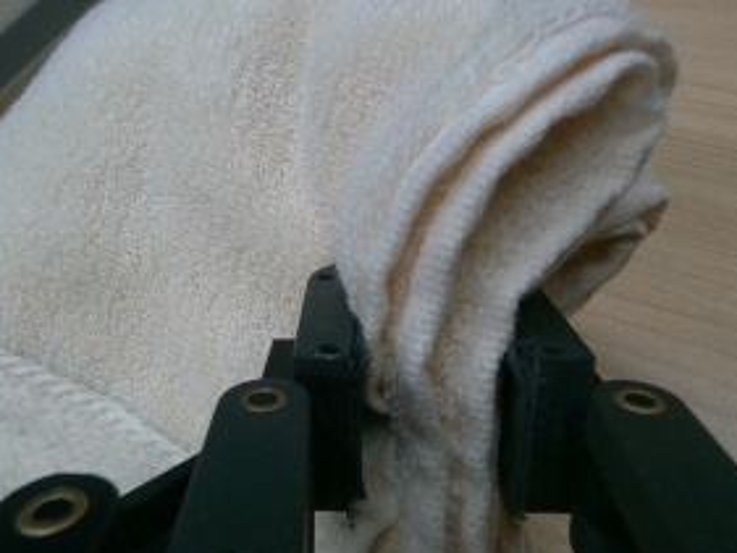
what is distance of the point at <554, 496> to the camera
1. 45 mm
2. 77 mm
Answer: 2.
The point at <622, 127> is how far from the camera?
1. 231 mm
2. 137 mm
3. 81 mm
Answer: 3.
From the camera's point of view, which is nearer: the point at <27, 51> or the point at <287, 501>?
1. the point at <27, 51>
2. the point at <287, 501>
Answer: 2.
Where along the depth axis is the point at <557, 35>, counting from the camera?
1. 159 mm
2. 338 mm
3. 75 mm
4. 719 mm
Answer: 3.
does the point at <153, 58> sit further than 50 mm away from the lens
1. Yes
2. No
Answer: 1.
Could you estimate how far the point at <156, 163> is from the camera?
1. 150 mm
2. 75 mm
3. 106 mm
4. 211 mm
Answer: 3.
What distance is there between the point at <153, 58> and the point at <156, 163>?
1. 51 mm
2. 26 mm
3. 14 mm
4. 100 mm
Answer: 2.
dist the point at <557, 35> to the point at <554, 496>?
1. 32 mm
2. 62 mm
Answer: 2.
